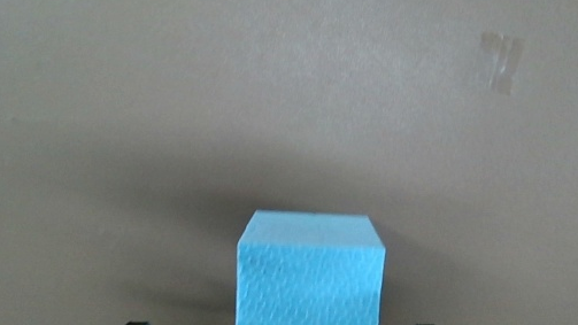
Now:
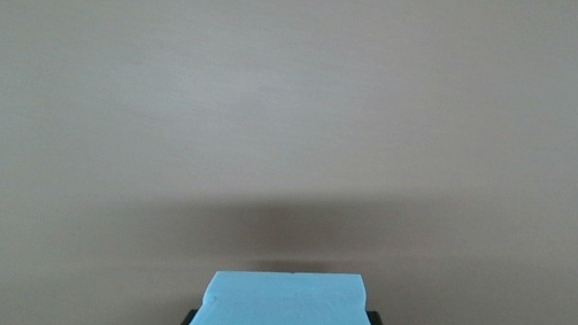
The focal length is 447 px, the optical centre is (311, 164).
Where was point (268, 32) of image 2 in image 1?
out of view
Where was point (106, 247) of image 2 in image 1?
out of view
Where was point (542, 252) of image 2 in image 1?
out of view
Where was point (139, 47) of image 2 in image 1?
out of view
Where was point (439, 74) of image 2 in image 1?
out of view
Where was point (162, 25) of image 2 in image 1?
out of view
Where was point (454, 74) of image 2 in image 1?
out of view
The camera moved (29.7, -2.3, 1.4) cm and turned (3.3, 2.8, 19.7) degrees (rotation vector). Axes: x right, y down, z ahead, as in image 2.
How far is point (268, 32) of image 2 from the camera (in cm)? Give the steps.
In image 1: out of view, so can't triangulate
Depth by eye ≈ 23.0 cm
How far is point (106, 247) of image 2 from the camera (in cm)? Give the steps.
In image 1: out of view, so can't triangulate
Depth by eye ≈ 23.0 cm
